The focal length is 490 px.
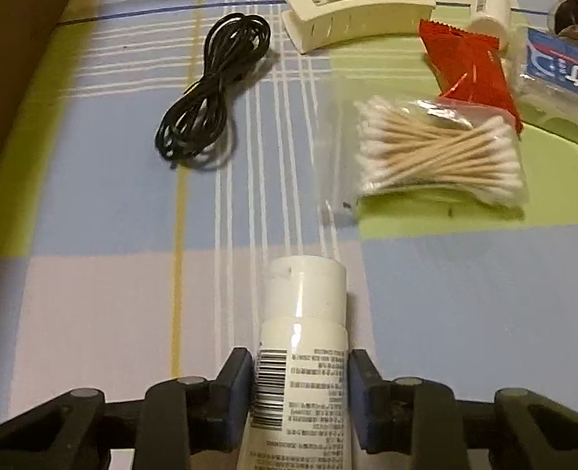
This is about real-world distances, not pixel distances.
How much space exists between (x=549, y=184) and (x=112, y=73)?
9.47 inches

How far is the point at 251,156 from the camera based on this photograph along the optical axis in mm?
223

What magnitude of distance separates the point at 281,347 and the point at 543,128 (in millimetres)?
197

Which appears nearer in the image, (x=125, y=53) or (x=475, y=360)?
(x=475, y=360)

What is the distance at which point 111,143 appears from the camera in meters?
0.226

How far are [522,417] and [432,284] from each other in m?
0.118

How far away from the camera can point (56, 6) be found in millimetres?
265

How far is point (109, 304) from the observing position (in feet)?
0.611

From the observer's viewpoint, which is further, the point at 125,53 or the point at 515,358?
the point at 125,53

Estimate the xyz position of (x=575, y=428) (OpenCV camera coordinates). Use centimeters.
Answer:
(5.2, 3.5, 7.3)

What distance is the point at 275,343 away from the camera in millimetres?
136

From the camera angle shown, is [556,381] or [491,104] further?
[491,104]

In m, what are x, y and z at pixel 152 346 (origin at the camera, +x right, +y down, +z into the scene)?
(-0.053, 0.043, 0.179)

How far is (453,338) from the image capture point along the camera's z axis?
18.2 centimetres

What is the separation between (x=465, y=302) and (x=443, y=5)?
0.684 feet

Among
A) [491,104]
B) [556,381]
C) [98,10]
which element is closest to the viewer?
[556,381]

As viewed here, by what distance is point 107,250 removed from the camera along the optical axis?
0.198 m

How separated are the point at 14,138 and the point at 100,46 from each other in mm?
78

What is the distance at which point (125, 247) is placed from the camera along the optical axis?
199 mm

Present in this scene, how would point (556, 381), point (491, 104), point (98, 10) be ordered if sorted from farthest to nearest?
point (98, 10) > point (491, 104) > point (556, 381)

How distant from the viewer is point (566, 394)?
0.170 meters

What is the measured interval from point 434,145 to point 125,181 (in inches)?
5.50

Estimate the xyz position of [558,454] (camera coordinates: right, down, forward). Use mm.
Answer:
(43, 35, 64)
